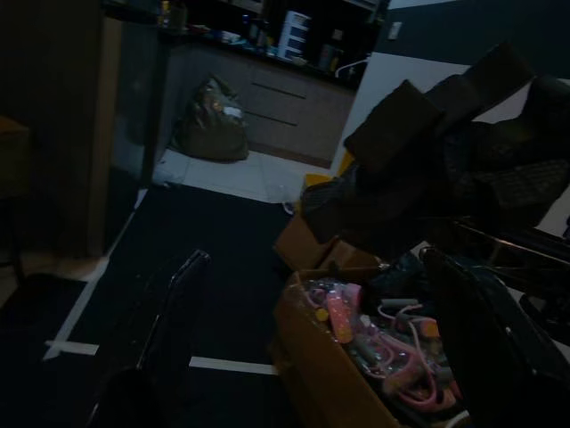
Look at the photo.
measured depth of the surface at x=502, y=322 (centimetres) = 7.3
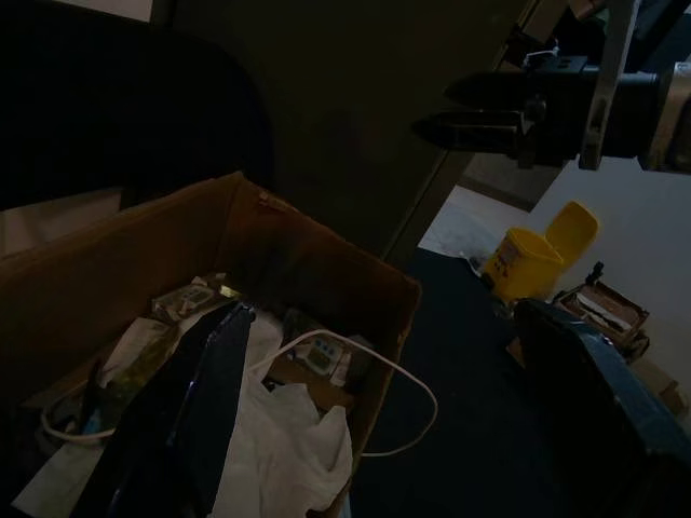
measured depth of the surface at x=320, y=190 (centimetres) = 80.6
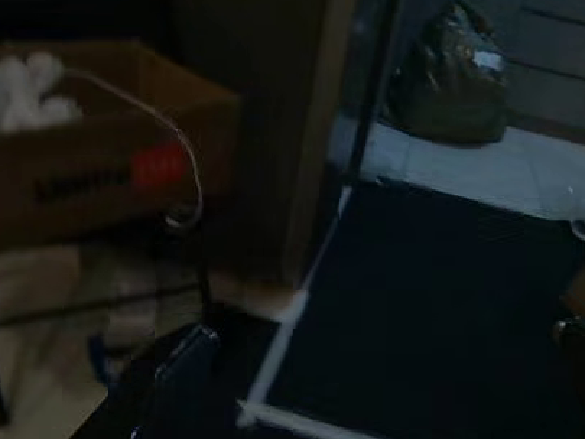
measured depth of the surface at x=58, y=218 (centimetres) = 85.5
